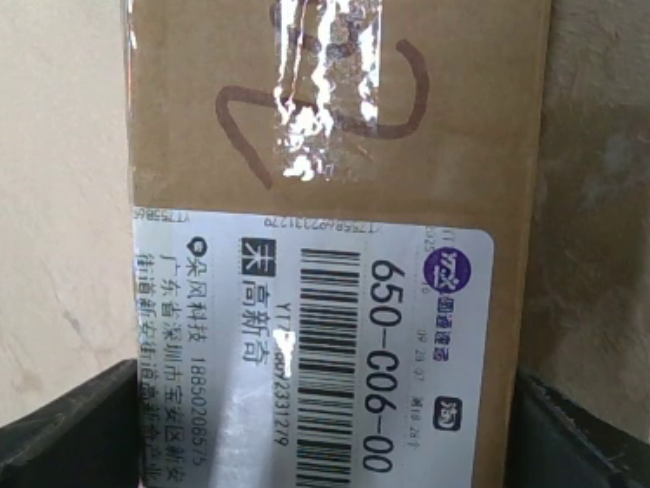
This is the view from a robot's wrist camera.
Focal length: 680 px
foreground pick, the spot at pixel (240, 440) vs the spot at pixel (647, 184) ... the spot at pixel (240, 440)
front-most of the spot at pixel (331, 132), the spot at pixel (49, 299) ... the spot at pixel (331, 132)
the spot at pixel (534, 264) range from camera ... 17.6 cm
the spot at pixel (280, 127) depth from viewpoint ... 11.6 cm
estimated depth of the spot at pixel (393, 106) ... 11.2 cm
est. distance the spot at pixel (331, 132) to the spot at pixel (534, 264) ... 8.5 cm
